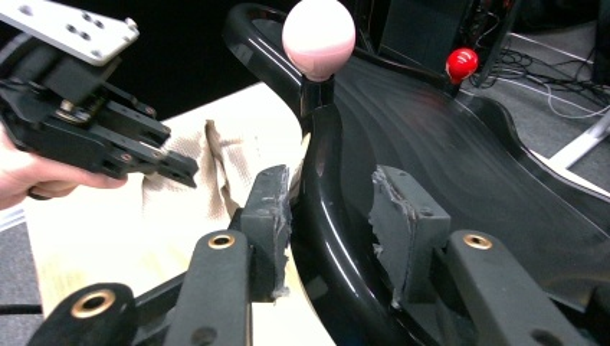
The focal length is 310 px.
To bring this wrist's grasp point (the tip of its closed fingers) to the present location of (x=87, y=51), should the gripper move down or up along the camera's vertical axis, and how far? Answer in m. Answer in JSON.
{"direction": "up", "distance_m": 0.078}

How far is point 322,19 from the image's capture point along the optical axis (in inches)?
5.05

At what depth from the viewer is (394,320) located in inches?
3.30

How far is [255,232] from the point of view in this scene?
7.6 centimetres

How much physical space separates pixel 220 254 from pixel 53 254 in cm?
38.2

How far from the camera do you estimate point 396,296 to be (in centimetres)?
8.5

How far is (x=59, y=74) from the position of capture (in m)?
0.190

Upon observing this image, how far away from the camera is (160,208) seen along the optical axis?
0.382 m

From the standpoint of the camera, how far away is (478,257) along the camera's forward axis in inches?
2.58

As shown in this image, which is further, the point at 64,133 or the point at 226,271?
the point at 64,133

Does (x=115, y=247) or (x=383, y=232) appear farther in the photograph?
(x=115, y=247)

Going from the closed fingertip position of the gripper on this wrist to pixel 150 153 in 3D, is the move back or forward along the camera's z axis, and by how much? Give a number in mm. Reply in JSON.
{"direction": "forward", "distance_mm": 126}

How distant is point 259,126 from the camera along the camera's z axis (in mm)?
485

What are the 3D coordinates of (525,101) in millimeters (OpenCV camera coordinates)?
(1146, -367, 1605)

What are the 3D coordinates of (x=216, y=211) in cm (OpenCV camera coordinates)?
(-10.7, 4.7, 38.0)

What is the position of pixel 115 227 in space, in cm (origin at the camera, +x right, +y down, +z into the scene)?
(-22.1, 6.4, 36.4)

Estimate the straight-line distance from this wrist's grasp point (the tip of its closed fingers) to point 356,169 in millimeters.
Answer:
69

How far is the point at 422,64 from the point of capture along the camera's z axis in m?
1.637

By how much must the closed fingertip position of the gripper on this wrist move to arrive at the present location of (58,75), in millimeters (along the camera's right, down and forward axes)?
(-160, -66, 78)

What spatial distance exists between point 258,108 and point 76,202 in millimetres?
283

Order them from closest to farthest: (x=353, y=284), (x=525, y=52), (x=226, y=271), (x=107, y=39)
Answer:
(x=226, y=271) → (x=353, y=284) → (x=107, y=39) → (x=525, y=52)

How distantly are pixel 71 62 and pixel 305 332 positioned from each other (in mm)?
276

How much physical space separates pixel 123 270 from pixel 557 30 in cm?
228.2

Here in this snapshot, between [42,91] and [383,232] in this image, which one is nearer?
[383,232]

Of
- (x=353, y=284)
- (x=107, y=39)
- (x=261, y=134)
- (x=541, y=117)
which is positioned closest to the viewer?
(x=353, y=284)

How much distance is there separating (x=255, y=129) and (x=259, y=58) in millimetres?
297

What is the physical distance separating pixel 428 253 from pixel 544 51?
233.1 cm
